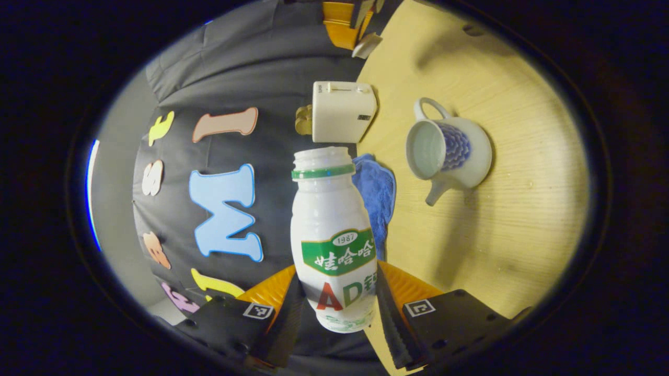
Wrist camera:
Find the depth of pixel (313, 269). Reply in plain English. The range from the camera to pixel (313, 269) is 3.5in.
How far is the bottle located at (332, 235) to pixel (309, 126)? Reply in plain English. The bottle located at (332, 235) and pixel (309, 126) are 19.2in apart.
The bottle located at (332, 235) closer than pixel (226, 202)? Yes or no? yes
quick check: pixel (210, 191) or pixel (449, 218) closer to cam? Reply in plain English. Of pixel (210, 191) and pixel (449, 218), nearest the camera position is pixel (449, 218).
